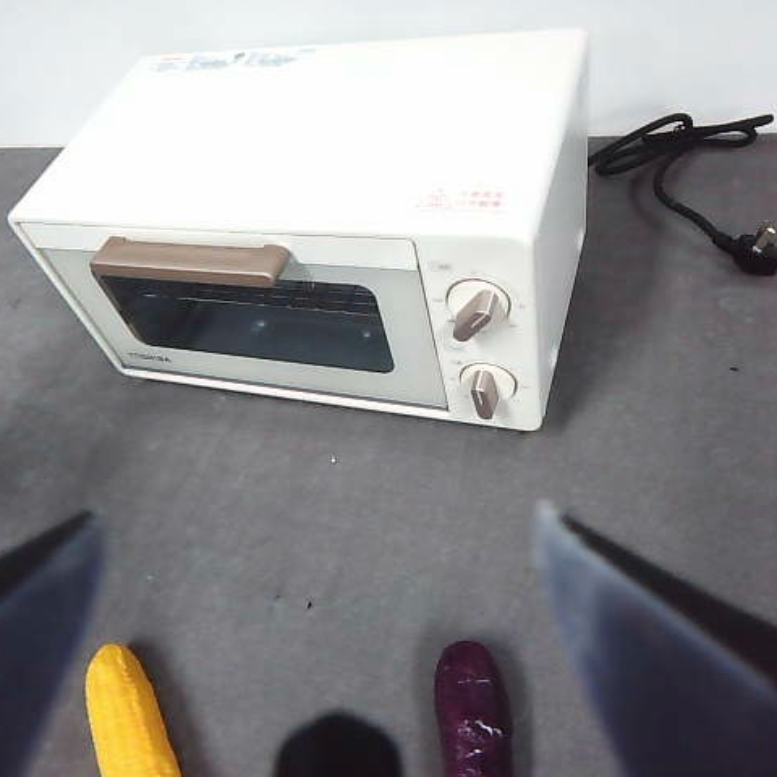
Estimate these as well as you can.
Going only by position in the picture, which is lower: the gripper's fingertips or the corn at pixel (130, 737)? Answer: The corn at pixel (130, 737)
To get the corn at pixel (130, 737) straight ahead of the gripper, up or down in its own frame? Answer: Down
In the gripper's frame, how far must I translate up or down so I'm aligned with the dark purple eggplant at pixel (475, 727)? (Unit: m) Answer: Down: 0.237 m
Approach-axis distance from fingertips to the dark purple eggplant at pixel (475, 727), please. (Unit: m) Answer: 0.181 m
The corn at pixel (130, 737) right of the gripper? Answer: No
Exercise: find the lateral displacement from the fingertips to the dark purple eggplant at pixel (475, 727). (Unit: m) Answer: Right: 0.078 m
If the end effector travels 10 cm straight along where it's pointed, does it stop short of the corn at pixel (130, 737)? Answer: Yes
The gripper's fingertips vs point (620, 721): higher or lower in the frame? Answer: Higher
